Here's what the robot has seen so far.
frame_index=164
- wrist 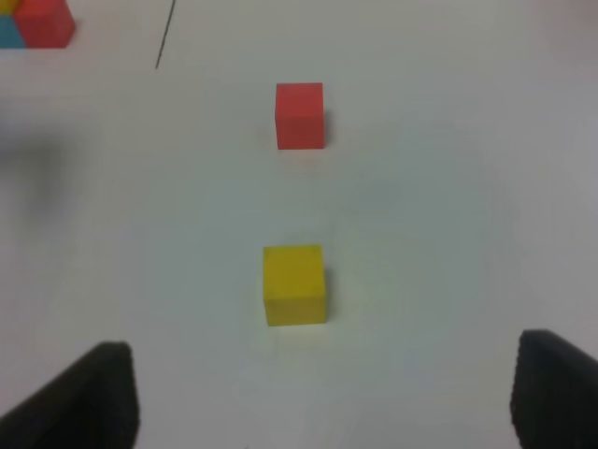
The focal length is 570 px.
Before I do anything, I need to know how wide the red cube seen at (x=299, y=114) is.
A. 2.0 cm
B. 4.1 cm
B
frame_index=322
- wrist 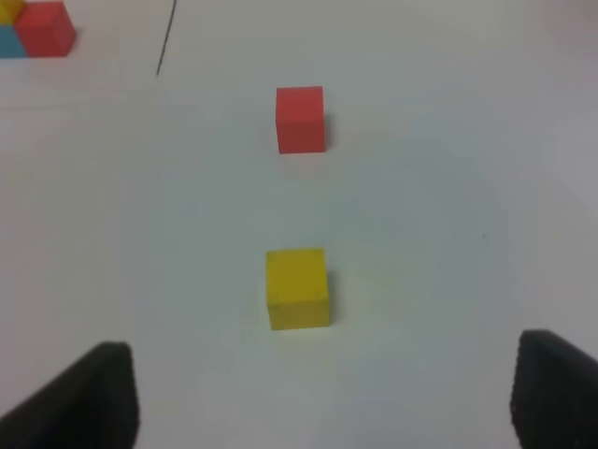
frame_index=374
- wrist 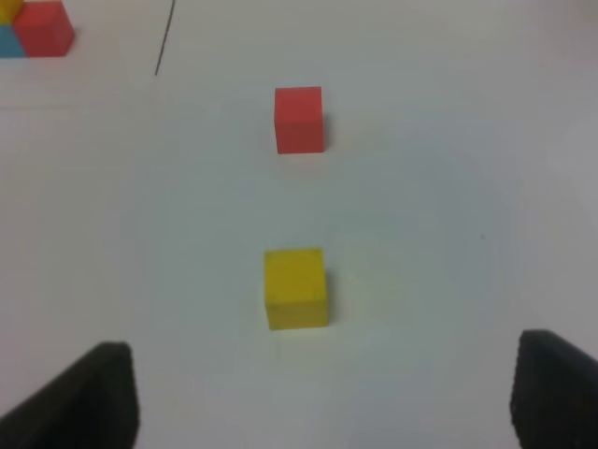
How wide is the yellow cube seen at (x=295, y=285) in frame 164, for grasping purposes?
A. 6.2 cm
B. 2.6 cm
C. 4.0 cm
C
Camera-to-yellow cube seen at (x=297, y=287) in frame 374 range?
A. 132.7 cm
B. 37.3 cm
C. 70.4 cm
B
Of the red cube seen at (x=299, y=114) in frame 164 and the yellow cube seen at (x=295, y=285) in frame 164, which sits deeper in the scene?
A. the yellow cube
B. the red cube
B
